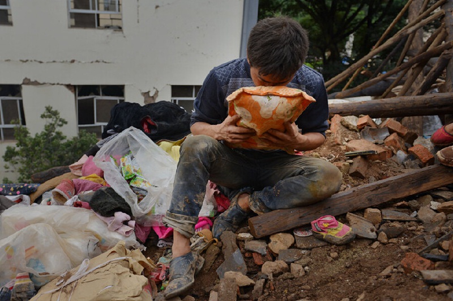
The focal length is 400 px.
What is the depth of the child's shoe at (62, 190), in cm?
303.9
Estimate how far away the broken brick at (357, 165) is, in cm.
318.8
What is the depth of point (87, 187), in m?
3.195
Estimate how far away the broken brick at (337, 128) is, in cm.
375.8
